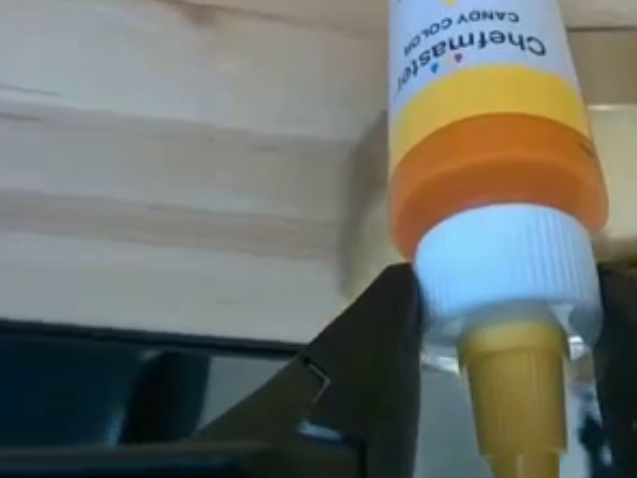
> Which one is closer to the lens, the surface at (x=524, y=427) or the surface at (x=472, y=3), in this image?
The surface at (x=524, y=427) is nearer the lens.
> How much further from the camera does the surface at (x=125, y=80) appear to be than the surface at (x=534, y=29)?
I'd say 9.6cm.
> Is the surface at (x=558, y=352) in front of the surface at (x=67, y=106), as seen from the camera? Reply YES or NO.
YES
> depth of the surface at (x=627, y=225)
The surface at (x=627, y=225) sits about 19.3cm away.
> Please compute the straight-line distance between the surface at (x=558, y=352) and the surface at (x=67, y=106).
~17.6cm
